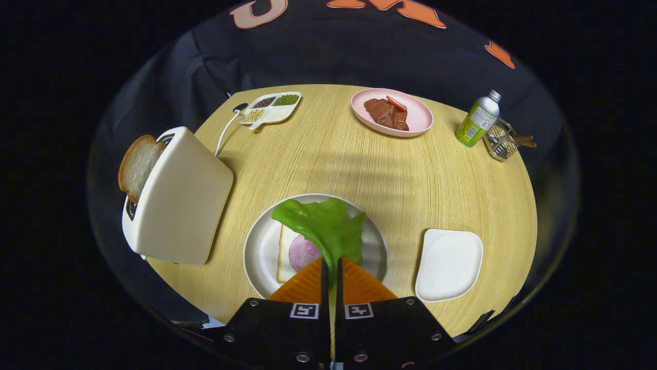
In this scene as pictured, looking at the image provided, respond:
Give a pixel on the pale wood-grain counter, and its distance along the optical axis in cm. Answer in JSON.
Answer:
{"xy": [328, 154], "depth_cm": 31.9}

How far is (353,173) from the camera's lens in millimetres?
297

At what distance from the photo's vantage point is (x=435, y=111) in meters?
0.395

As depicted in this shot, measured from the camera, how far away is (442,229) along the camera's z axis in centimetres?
23.6

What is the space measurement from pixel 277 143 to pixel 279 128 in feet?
0.199

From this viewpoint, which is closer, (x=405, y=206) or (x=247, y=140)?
(x=405, y=206)

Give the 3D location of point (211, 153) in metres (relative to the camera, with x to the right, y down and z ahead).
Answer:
(-0.205, -0.073, 0.222)

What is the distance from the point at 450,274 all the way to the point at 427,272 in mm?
51

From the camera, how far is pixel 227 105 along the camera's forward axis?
18.34 inches

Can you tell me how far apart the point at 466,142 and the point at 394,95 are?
25.6 centimetres

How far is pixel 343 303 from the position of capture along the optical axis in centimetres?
7.5

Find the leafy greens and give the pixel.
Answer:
[324,226]

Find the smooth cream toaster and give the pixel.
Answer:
[177,198]

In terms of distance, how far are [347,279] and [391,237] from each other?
159mm

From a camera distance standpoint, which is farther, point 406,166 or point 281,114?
point 281,114

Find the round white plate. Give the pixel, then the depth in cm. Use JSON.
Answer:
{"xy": [256, 247], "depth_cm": 22.2}

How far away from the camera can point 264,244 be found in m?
0.228

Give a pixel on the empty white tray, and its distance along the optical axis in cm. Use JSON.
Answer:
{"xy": [449, 263], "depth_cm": 20.8}

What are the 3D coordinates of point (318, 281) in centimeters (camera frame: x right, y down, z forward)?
(-1.1, 7.1, 10.1)

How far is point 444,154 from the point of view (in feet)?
1.022

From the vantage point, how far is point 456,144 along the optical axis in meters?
0.326

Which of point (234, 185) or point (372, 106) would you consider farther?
point (372, 106)
